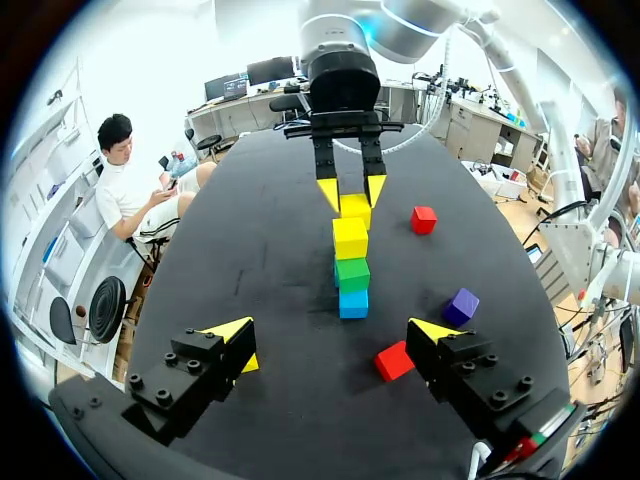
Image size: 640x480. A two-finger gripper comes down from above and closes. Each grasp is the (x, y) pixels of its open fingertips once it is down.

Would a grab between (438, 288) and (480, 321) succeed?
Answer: Yes

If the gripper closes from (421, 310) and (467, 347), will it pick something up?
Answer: No

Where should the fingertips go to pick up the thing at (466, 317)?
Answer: [[433, 307], [479, 316]]

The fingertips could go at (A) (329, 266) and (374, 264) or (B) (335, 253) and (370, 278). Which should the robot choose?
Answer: A

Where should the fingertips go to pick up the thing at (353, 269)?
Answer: [[325, 267], [377, 263]]

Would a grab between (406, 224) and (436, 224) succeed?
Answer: Yes

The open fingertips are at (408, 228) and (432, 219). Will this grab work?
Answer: Yes

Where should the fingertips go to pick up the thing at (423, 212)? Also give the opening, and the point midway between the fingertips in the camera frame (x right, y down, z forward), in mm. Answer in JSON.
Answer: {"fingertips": [[406, 217], [435, 233]], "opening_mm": 55, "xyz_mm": [144, -31, 311]}

